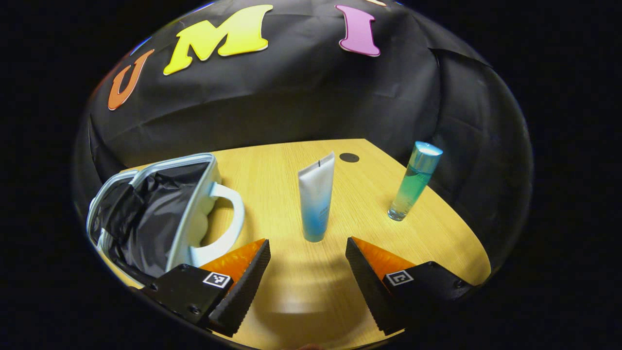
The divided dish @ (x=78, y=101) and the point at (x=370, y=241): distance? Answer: Not found.
Can you see a white-and-blue tube? Answer: Yes.
At which pixel can you see a small dark round cap, and how far away, in inches? Answer: (x=349, y=157), 15.2 inches
depth from camera for the tall green-blue bottle Answer: About 6.7 inches.
How far does the camera sit from the point at (x=382, y=161)? Answer: About 15.1 inches.
